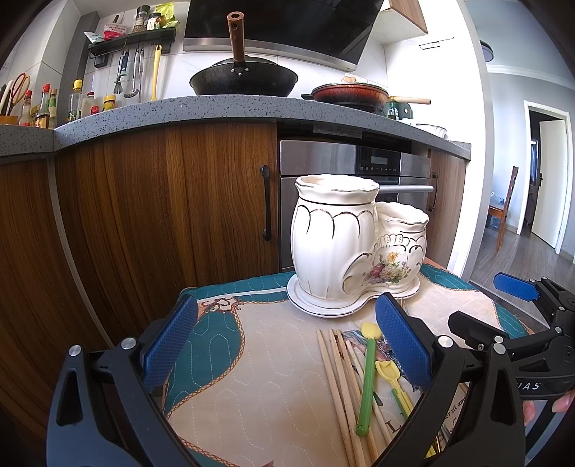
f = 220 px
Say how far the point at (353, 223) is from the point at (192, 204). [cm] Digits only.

30.5

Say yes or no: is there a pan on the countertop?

Yes, there is a pan on the countertop.

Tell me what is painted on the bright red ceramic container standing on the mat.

The ceramic container is white, not red, and it has flowers painted on it.

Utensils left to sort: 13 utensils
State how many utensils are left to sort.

There are 13 utensils left to sort.

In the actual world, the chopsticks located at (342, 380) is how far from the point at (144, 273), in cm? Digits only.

40.2

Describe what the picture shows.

A kitchen with dark wood cabinets and a curved grey countertop holding pans, with black and blue gripper parts in front of a mat that has white floral ceramic containers and a bunch of sticks and spoon-like utensils on it.

